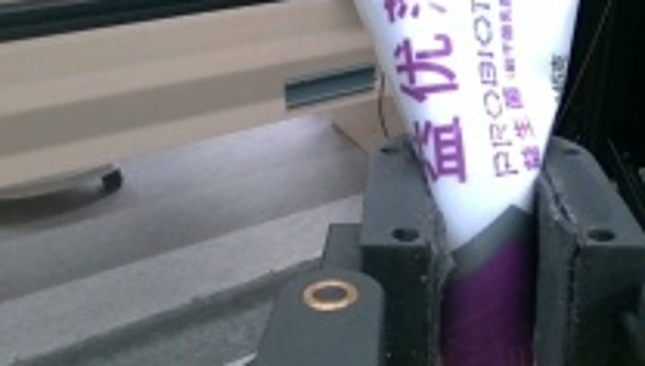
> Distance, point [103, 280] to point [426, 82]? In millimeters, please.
I get 1580 mm.
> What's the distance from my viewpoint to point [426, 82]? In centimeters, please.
I'd say 8.5 cm.
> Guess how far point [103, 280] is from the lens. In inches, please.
61.8 in from the camera.
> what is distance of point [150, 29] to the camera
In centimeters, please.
Depth: 128.7 cm.
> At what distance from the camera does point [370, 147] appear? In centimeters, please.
199.6 cm.
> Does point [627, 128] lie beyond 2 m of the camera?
No.
